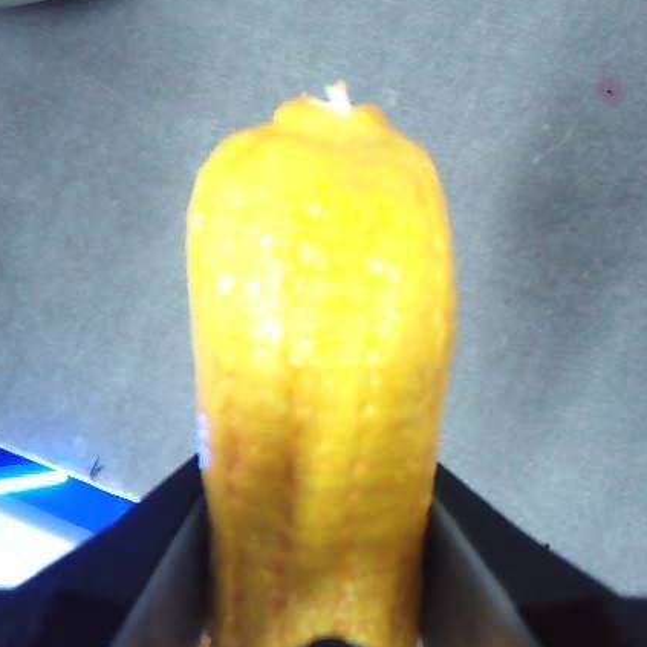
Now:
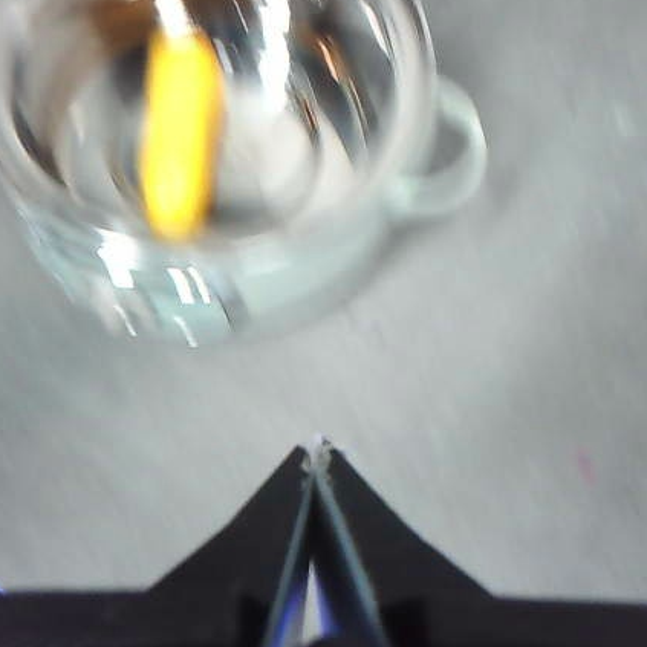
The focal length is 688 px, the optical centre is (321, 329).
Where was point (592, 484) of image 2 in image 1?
[619, 114]
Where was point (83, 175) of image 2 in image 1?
out of view
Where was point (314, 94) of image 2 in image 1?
out of view
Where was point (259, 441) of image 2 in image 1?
[150, 156]
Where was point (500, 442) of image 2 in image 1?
[480, 86]
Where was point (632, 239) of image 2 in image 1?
out of view
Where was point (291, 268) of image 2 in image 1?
out of view
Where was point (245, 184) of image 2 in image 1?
out of view
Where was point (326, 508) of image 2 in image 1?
on the gripper
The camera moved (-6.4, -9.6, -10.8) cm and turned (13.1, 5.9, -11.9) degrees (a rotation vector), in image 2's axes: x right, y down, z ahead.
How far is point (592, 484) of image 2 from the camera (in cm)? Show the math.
In image 1: (619, 114)
Lens distortion: small
Corrected for the turn = (619, 114) rotated by (-13.1, -5.9, 11.9) degrees = (549, 335)
Parallax in y = 335 − 484 = -149 px
Pixels from centre = 335 − 329 = 6 px
Depth = (focal length × move down − pixels from centre × move ahead) ÷ parallax = (688 × (-9.6) − 6 × (-10.8)) ÷ (-149) = (-6604.8 − (-64.8)) ÷ (-149) = -6540 ÷ (-149) = 43.9 cm
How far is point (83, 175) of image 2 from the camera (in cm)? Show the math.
In image 1: out of view, so can't triangulate
Depth by eye ≈ 41.0 cm
